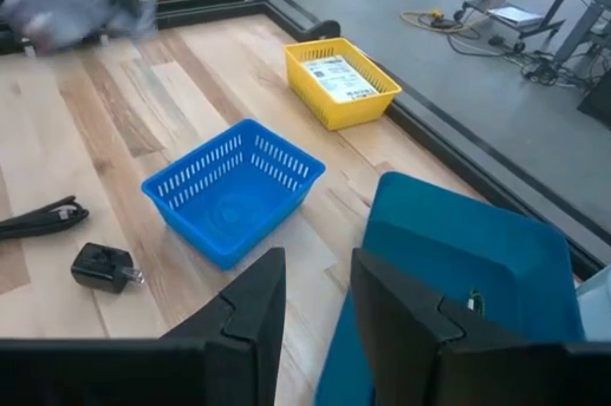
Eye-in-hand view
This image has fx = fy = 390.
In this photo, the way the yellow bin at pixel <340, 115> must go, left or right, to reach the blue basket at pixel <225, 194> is left.
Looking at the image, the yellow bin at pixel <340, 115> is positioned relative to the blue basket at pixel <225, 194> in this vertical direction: up.
